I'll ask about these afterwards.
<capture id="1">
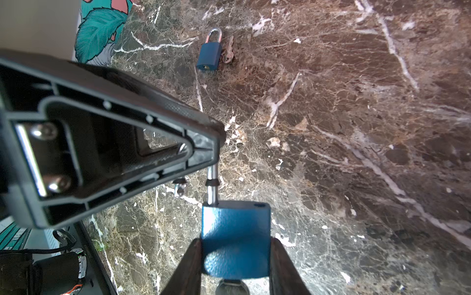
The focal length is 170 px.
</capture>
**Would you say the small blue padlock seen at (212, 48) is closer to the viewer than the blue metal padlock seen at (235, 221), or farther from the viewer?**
farther

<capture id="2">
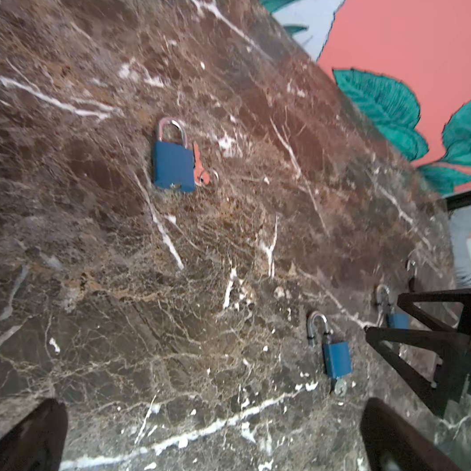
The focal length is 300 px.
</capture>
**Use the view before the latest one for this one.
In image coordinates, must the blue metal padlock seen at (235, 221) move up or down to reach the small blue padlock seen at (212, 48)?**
up

